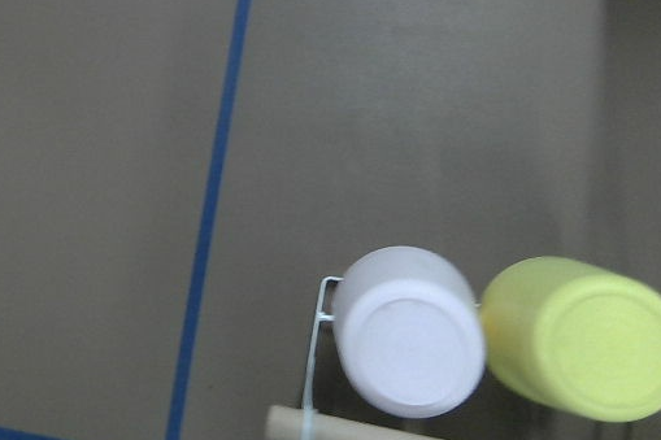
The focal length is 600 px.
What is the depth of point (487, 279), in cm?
39.7
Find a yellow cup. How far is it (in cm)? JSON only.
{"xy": [574, 330], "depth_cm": 23.8}
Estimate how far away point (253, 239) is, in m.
0.419
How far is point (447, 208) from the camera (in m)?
0.407
